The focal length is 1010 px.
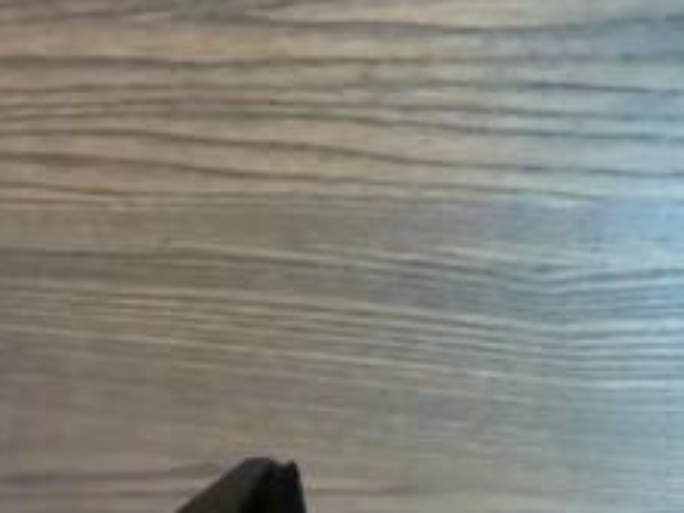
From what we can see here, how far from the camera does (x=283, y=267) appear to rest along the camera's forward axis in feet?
0.950

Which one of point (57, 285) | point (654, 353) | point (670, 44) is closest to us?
point (670, 44)

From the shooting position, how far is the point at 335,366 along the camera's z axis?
1.007 feet

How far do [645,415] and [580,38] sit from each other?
0.113 metres

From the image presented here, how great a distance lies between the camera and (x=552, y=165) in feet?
0.754

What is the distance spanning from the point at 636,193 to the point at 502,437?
0.101 metres

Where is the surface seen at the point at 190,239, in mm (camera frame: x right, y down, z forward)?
(-40, -5, 298)

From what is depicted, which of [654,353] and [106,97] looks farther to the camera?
[106,97]

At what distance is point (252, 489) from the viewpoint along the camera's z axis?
3.51 inches

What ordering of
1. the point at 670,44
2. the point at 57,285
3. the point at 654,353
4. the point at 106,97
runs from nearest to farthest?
1. the point at 670,44
2. the point at 654,353
3. the point at 106,97
4. the point at 57,285

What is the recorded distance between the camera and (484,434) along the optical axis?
299mm

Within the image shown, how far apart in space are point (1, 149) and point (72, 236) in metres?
0.032

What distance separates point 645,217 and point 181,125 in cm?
12.2

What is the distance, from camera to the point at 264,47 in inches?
9.63

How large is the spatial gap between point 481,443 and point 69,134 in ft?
0.475

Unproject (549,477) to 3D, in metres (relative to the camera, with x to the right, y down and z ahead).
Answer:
(0.062, 0.066, 0.299)

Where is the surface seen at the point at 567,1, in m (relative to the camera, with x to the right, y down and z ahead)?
(0.047, -0.053, 0.202)

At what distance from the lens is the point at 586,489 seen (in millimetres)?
295

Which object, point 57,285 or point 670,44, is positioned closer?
point 670,44

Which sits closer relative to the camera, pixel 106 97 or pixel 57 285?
pixel 106 97

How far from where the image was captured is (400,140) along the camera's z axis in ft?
0.802

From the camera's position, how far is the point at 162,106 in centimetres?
27.1

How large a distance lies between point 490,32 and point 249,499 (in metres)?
0.150
